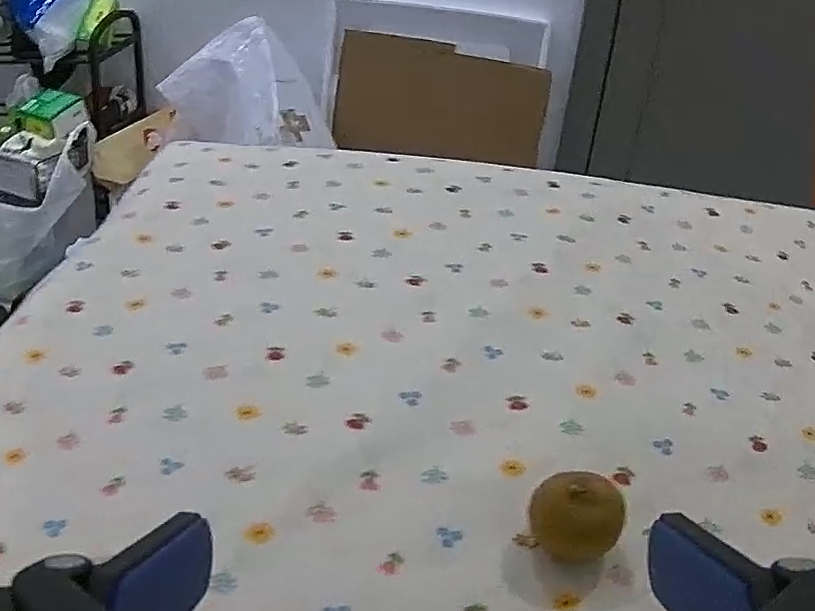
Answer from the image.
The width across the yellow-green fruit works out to 2.9 centimetres.
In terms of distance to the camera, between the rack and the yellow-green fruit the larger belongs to the rack.
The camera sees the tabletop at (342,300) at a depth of 29.9 centimetres.
